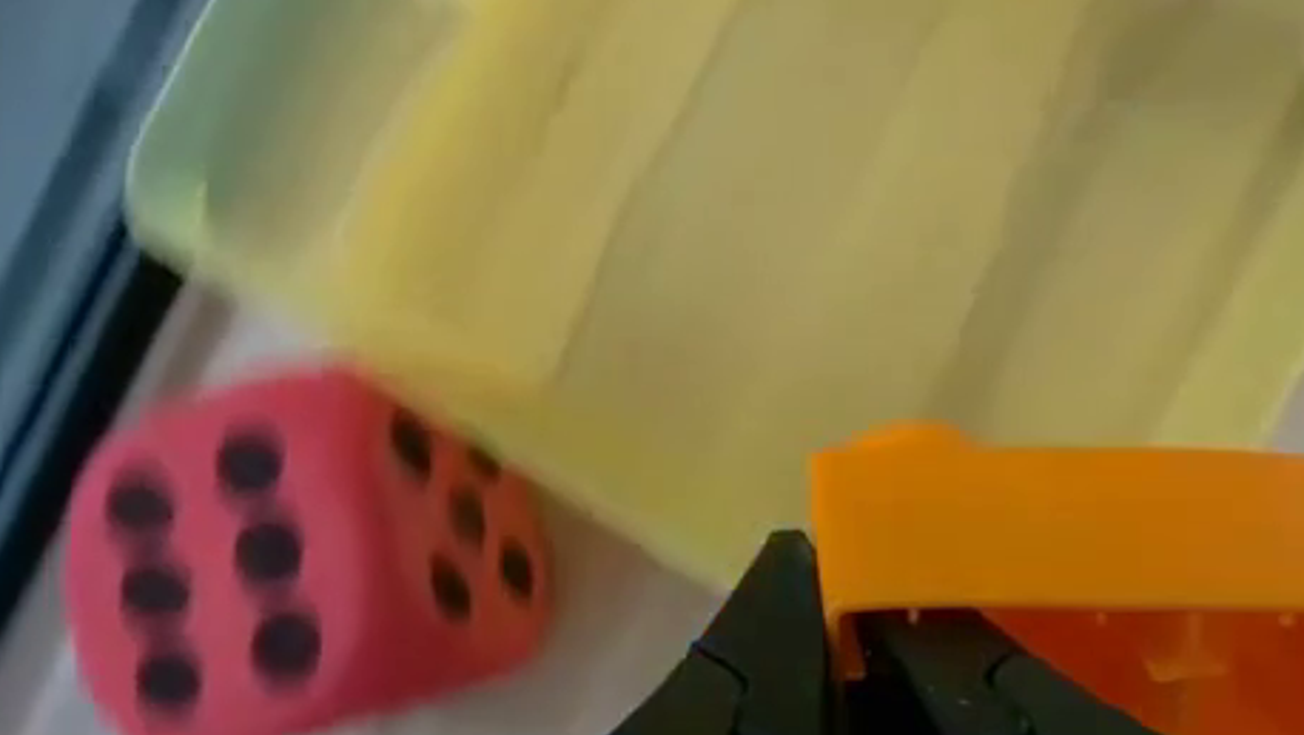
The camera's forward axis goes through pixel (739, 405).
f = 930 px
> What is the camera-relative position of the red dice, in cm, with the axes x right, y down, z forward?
[-8.8, 3.1, 18.8]
